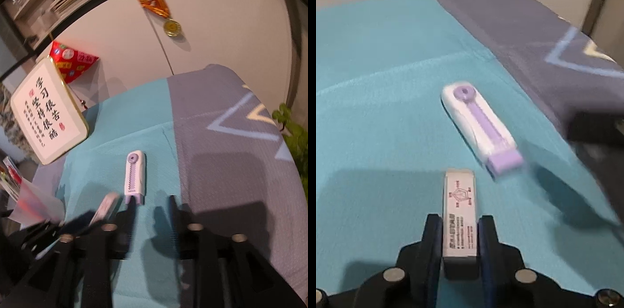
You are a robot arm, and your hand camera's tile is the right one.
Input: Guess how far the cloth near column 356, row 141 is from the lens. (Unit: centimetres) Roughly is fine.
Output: 17 centimetres.
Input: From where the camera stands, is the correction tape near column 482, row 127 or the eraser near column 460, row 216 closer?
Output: The eraser.
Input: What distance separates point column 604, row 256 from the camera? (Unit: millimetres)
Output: 137 millimetres.
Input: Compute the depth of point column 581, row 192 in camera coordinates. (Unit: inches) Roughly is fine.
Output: 6 inches.
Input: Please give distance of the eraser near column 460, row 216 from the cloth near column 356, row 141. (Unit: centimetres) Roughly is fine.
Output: 9 centimetres.
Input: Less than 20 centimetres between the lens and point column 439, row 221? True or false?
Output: True.
